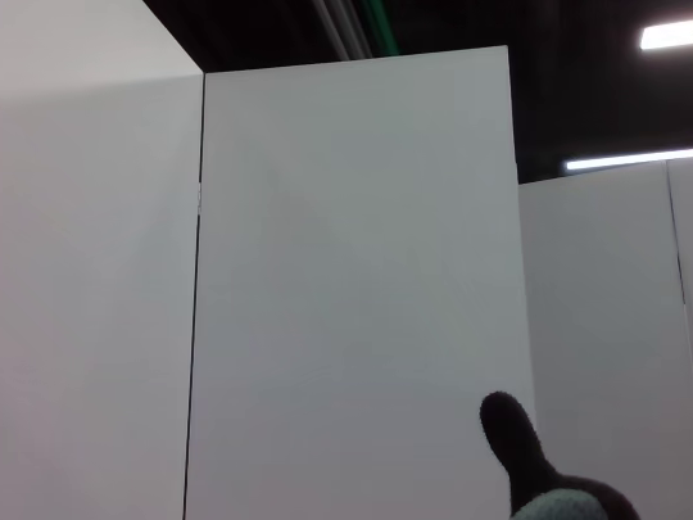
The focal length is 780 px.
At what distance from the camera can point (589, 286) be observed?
1.42 meters

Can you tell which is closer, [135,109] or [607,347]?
[135,109]

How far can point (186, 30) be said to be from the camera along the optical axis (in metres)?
3.32

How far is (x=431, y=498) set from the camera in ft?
2.72

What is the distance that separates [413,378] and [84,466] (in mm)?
364

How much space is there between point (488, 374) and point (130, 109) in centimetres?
46.8

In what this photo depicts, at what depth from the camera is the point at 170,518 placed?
0.80 metres

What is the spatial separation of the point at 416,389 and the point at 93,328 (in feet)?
1.18

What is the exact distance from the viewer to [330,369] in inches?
34.07

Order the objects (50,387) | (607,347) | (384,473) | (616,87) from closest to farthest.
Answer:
(50,387) → (384,473) → (607,347) → (616,87)

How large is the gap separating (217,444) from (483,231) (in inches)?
15.05

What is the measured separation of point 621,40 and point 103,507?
13.742ft

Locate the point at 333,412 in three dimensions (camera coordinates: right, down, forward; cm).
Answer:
(-1.5, 16.7, 85.2)

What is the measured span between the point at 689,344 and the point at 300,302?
0.79 metres

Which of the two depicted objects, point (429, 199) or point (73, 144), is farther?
point (429, 199)

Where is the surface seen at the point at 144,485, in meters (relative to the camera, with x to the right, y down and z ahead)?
(-0.194, 0.217, 0.751)

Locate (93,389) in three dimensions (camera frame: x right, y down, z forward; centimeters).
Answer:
(-21.7, 11.1, 66.7)

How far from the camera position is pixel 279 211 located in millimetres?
915

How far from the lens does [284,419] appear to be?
850 millimetres

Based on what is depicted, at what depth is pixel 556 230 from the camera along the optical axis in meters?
1.48

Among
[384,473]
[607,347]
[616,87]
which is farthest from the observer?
[616,87]

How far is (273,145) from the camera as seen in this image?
37.02 inches
